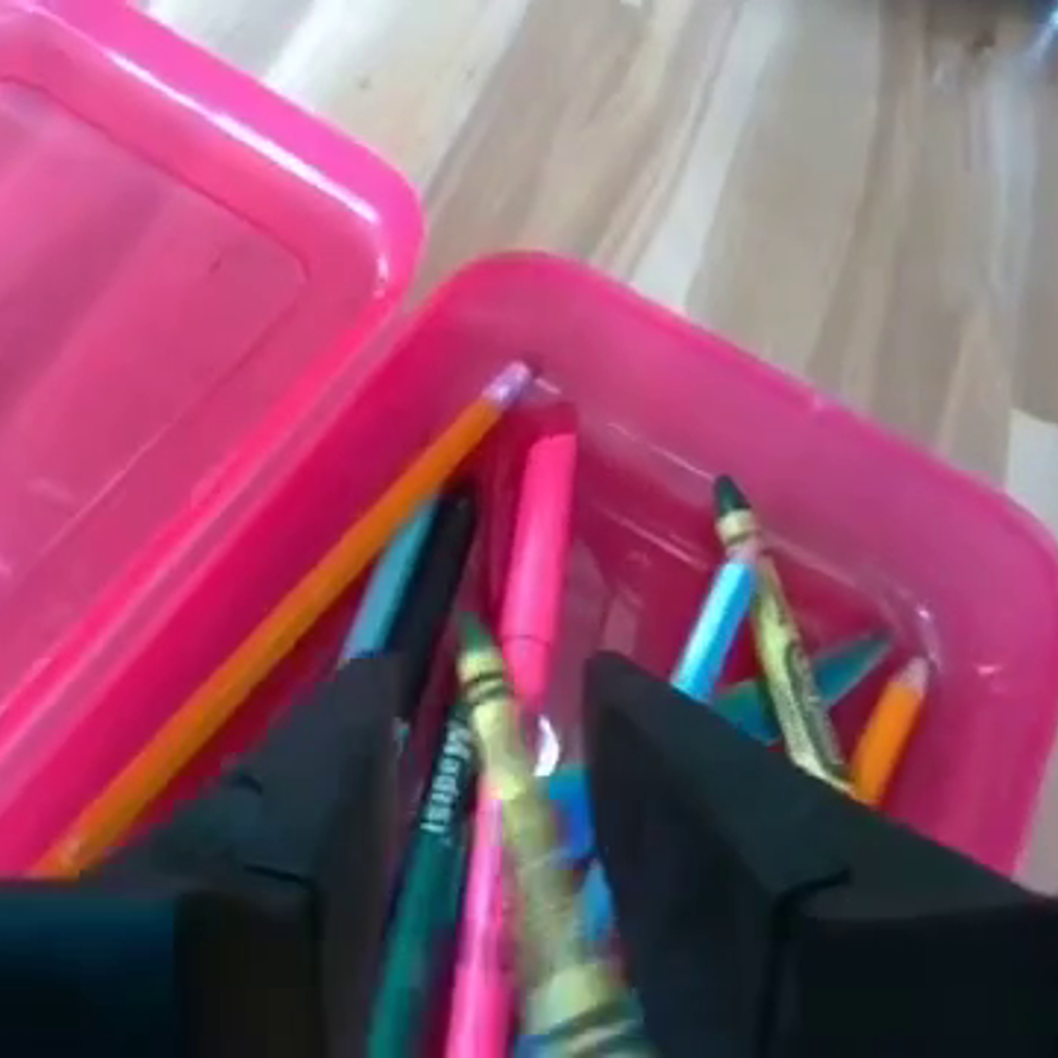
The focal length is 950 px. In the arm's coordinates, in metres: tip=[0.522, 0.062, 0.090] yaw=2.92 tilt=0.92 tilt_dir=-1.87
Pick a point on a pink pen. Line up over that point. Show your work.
Pink pen: pixel (527, 592)
Where the gripper would land: (438, 846)
Gap right in the picture ~ 0.018 m
Gap up in the picture ~ 0.050 m
Picture right, in the arm's axes = (cos(yaw), sin(yaw)) = (cos(2.92), sin(2.92)) = (-0.976, 0.220)
Picture up, in the arm's axes = (-sin(yaw), cos(yaw)) = (-0.220, -0.976)
Move = gap right * picture right + gap up * picture up = 0.018 * (-0.976, 0.220) + 0.050 * (-0.220, -0.976) = (-0.029, -0.045) m
Goal = tip + move = (0.522, 0.062) + (-0.029, -0.045) = (0.493, 0.017) m
Distance to move = sqrt((-0.029)**2 + (-0.045)**2) = 0.054 m
Already lined up (within 0.02 m)? 0.054 >= 0.02, so no
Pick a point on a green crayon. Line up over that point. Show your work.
Green crayon: pixel (489, 739)
Where the gripper would land: (438, 846)
Gap right in the picture ~ 0.010 m
Gap up in the picture ~ 0.019 m
Picture right, in the arm's axes = (cos(yaw), sin(yaw)) = (cos(2.92), sin(2.92)) = (-0.976, 0.220)
Picture up, in the arm's axes = (-sin(yaw), cos(yaw)) = (-0.220, -0.976)
Move = gap right * picture right + gap up * picture up = 0.010 * (-0.976, 0.220) + 0.019 * (-0.220, -0.976) = (-0.014, -0.016) m
Goal = tip + move = (0.522, 0.062) + (-0.014, -0.016) = (0.508, 0.046) m
Distance to move = sqrt((-0.014)**2 + (-0.016)**2) = 0.021 m
Already lined up (within 0.02 m)? 0.021 >= 0.02, so no
